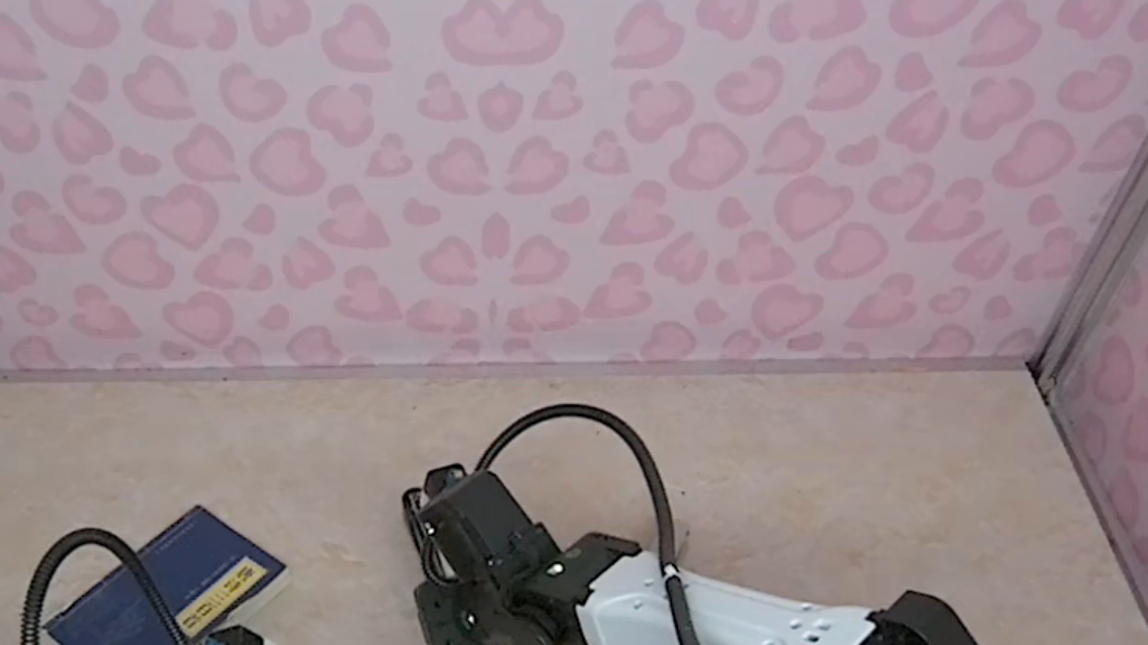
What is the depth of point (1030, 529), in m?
1.110
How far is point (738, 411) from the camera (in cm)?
121.1
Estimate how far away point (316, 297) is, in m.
1.190
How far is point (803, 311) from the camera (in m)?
1.216
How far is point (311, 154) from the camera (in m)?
1.068
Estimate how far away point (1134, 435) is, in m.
1.156
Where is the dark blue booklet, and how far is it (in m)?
(213, 575), 1.050 m
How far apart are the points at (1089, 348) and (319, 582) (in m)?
0.837
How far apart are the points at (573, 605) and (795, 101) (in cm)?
58.0
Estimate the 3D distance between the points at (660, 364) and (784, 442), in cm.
15.8
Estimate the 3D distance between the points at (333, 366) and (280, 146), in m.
0.270
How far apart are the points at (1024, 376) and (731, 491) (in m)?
0.376
